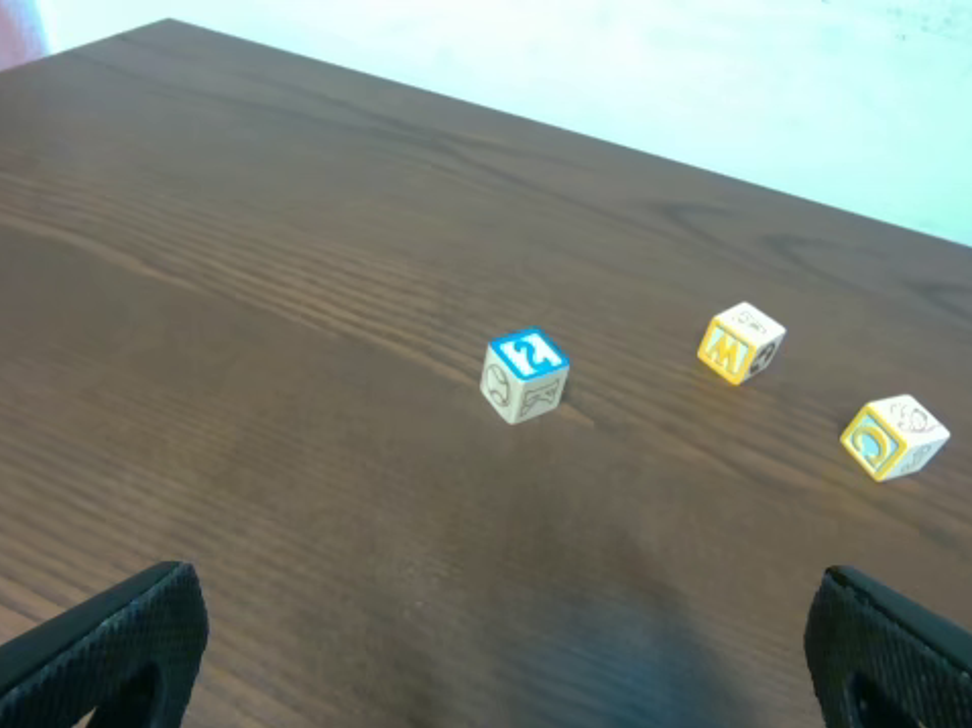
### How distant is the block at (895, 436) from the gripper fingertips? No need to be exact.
11 in

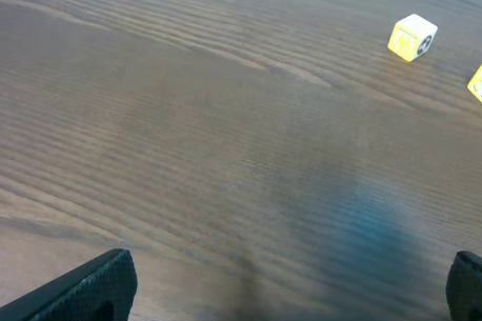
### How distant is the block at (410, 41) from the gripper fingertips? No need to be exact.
12 in

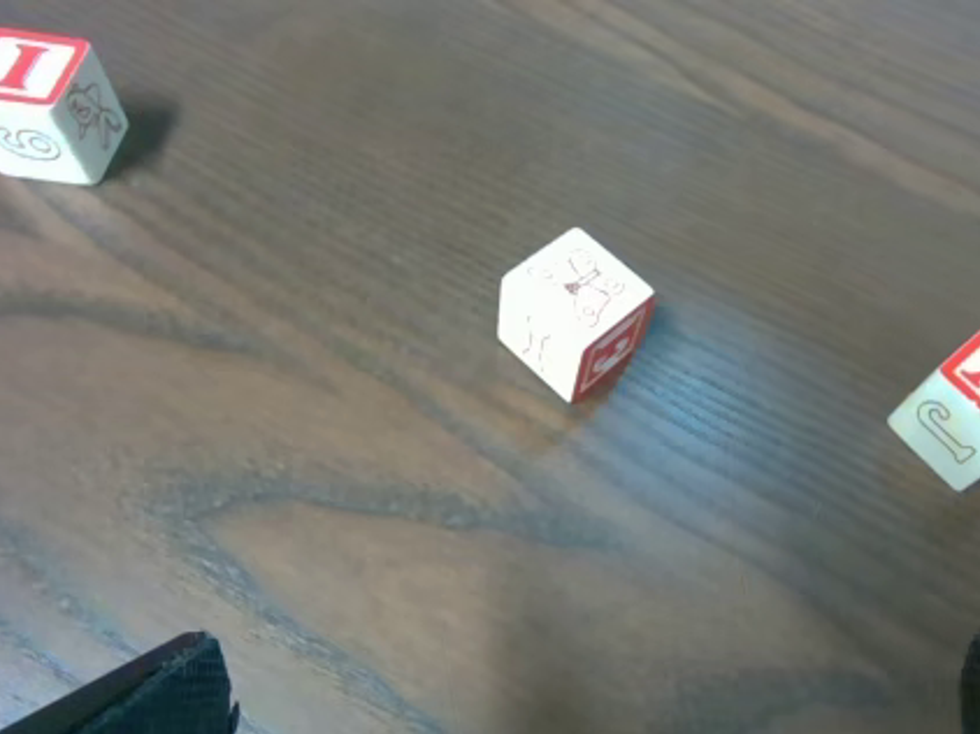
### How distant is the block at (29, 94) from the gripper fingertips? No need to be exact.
9 in

